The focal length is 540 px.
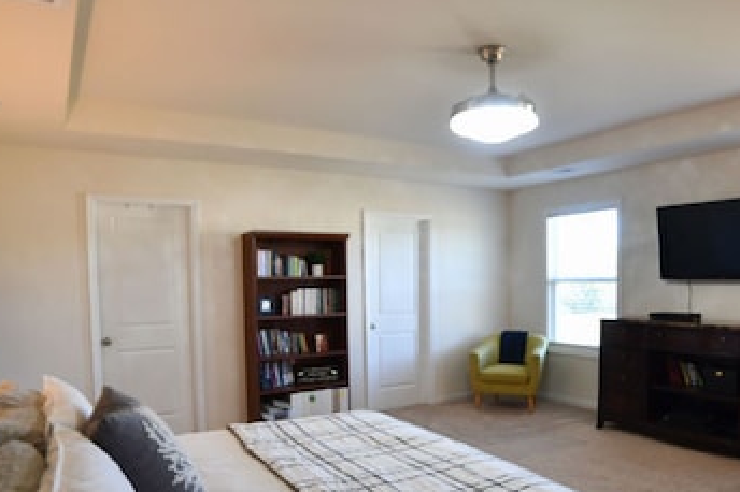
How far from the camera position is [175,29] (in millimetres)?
2834

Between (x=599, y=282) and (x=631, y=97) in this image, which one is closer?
(x=631, y=97)

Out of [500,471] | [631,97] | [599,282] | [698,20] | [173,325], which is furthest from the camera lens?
[599,282]

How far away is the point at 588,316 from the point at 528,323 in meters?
0.74

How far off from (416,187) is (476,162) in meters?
0.68

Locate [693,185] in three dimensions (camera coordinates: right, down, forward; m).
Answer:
(2.77, -0.48, 4.69)

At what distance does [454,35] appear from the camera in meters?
2.94

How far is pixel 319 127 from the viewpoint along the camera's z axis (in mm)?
4634

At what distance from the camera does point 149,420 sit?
67.5 inches

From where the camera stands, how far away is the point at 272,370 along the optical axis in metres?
4.72

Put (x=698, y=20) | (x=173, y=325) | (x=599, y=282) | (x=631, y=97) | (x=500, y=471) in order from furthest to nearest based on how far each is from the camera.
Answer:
(x=599, y=282)
(x=173, y=325)
(x=631, y=97)
(x=698, y=20)
(x=500, y=471)

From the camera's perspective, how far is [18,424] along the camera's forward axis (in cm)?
174

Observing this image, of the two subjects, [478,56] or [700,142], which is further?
[700,142]

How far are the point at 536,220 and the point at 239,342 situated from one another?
3.49 metres

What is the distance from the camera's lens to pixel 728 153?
449cm

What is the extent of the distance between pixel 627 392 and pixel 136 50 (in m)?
4.43

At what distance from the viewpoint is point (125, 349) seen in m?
4.39

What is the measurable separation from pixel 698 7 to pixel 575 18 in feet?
1.76

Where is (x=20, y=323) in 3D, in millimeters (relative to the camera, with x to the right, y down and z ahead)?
(-2584, 600, 4047)

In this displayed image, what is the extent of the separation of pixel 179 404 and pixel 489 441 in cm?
262

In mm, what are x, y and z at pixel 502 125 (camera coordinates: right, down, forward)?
(739, -642, 3119)

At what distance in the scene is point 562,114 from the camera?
4.25m

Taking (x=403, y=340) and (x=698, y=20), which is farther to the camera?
(x=403, y=340)
